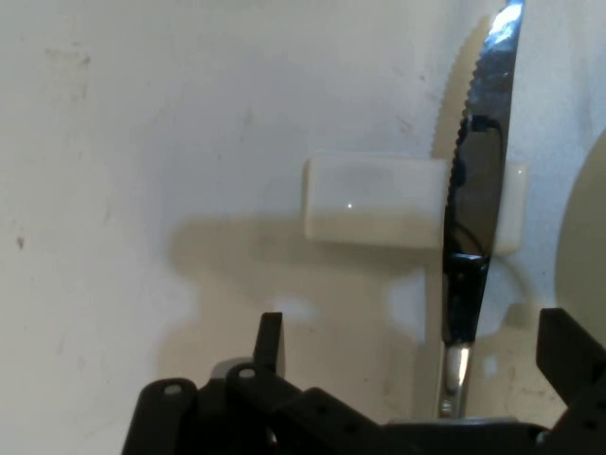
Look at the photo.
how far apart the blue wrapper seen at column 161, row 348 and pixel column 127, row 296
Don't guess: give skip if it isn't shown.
skip
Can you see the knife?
Yes
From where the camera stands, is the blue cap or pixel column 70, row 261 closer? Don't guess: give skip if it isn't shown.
skip
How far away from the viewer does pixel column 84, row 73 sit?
231 millimeters
